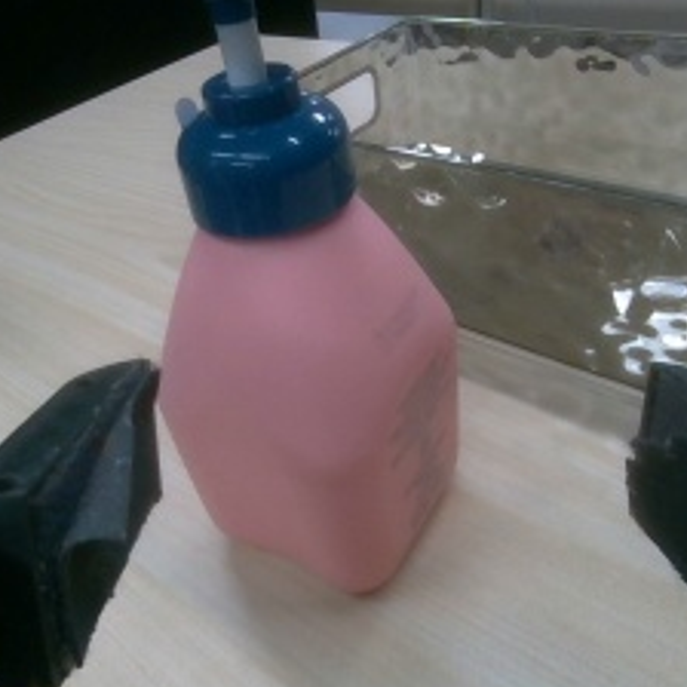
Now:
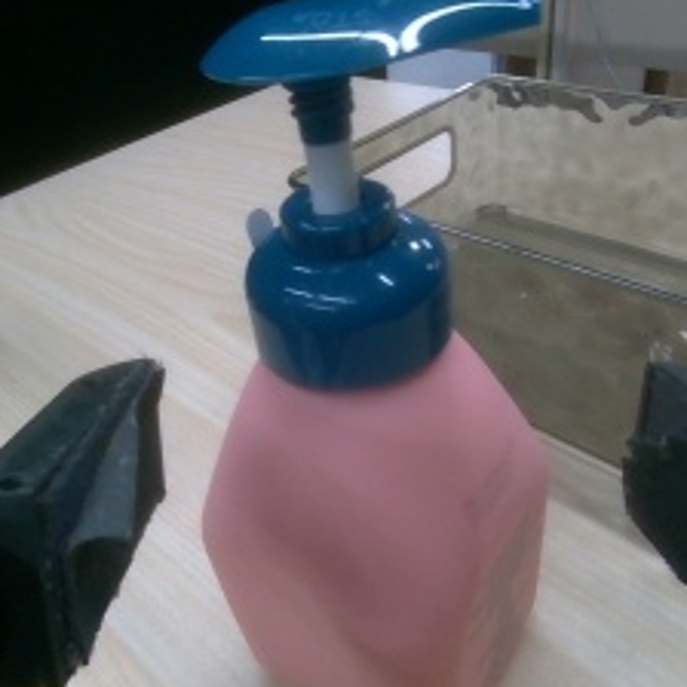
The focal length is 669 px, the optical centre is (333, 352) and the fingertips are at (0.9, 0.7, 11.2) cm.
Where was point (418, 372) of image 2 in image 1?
[326, 223]
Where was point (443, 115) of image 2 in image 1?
[364, 56]
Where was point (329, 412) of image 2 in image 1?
[254, 258]
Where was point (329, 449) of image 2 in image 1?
[257, 292]
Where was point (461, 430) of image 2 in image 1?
[368, 272]
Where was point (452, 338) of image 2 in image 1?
[353, 197]
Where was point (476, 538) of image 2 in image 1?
[389, 365]
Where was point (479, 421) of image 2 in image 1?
[384, 267]
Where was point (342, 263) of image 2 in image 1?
[256, 127]
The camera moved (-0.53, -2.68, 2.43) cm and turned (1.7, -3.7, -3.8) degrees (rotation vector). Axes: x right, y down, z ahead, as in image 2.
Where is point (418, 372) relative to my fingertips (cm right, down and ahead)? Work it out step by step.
Same point in image 1: (326, 223)
Lens distortion: small
Without the rotation = (326, 223) rotated by (-1.7, 3.7, 3.8) degrees = (377, 245)
Shift in y = 245 − 372 = -127 px
Pixels from centre = 245 − 352 = -107 px
Depth = (focal length × move down − pixels from centre × move ahead) ÷ shift = (669 × (-2.68) − (-107) × 2.43) ÷ (-127) = (-1792.92 − (-260.01)) ÷ (-127) = -1532.91 ÷ (-127) = 12.1 cm
Right of the camera = (x − centre x) × depth ÷ focal length = (418 − 333) × 12.1 ÷ 669 = 1.5 cm
Down from the camera = (y − centre y) × depth ÷ focal length = (372 − 352) × 12.1 ÷ 669 = 0.4 cm
Offset = (right, down, depth) − fingertips = (1.5, 0.4, 12.1) − (0.9, 0.7, 11.2) = (0.6, -0.3, 0.9) cm
If I closed now, would that point be between the fingertips? maybe
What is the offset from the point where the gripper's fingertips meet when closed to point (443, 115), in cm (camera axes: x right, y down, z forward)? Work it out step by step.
Same point in image 1: (364, 56)
Lens distortion: small
Without the rotation = (364, 56) rotated by (-1.7, 3.7, 3.8) degrees = (426, 82)
Shift in y = 82 − 115 = -33 px
Pixels from centre = 82 − 352 = -270 px
Depth = (focal length × move down − pixels from centre × move ahead) ÷ shift = (669 × (-2.68) − (-270) × 2.43) ÷ (-33) = (-1792.92 − (-656.1)) ÷ (-33) = -1136.82 ÷ (-33) = 34.4 cm
Right of the camera = (x − centre x) × depth ÷ focal length = (443 − 333) × 34.4 ÷ 669 = 5.7 cm
Down from the camera = (y − centre y) × depth ÷ focal length = (115 − 352) × 34.4 ÷ 669 = -12.2 cm
Offset = (right, down, depth) − fingertips = (5.7, -12.2, 34.4) − (0.9, 0.7, 11.2) = (4.8, -12.9, 23.2) cm
If I closed now, would that point be between the fingertips? no
